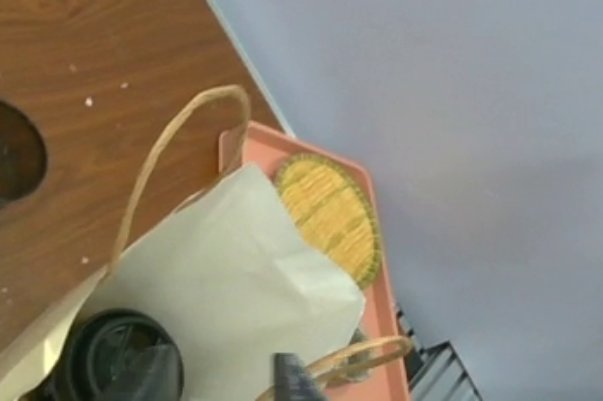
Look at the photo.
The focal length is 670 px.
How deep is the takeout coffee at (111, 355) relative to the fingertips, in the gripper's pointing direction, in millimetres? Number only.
169
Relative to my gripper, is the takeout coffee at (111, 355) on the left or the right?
left
